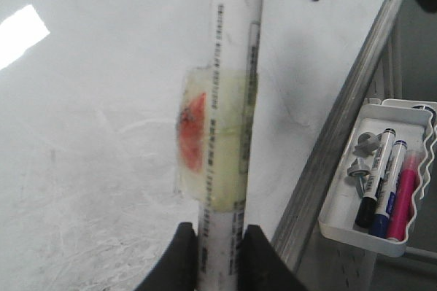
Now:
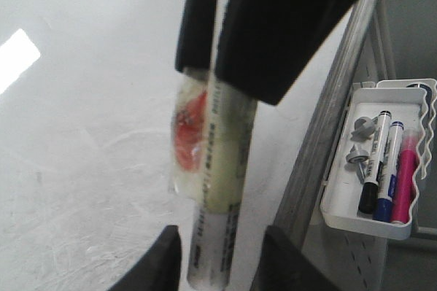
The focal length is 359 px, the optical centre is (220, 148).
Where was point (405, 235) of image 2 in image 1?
[400, 253]
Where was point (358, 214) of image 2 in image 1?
[354, 227]
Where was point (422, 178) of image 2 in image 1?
[420, 198]
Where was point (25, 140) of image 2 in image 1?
[42, 117]
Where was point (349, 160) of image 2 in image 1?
[350, 173]
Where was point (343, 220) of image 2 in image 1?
[339, 232]
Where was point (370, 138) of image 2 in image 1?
[373, 154]
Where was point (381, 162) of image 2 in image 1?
[381, 178]
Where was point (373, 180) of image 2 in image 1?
[372, 195]
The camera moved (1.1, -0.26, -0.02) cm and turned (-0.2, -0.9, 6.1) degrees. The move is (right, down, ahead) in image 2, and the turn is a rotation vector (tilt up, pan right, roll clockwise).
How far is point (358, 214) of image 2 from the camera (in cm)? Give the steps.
In image 1: (354, 227)
Lens distortion: small
Without the rotation = (354, 227) rotated by (0.2, 0.9, -6.1) degrees = (368, 211)
Shift in x = 368 − 358 = 10 px
Pixels from centre = 368 − 220 = 148 px
Depth = (focal length × move right − pixels from centre × move ahead) / shift = (359 × 1.1 − 148 × (-0.02)) / 10 = (394.9 − (-2.96)) / 10 = 397.86 / 10 = 39.8 cm
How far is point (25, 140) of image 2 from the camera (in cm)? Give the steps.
In image 1: (42, 117)
Lens distortion: small
Without the rotation = (42, 117) rotated by (0.2, 0.9, -6.1) degrees = (47, 135)
Shift in x = 47 − 25 = 22 px
Pixels from centre = 47 − 220 = -173 px
Depth = (focal length × move right − pixels from centre × move ahead) / shift = (359 × 1.1 − (-173) × (-0.02)) / 22 = (394.9 − 3.46) / 22 = 391.44 / 22 = 17.8 cm
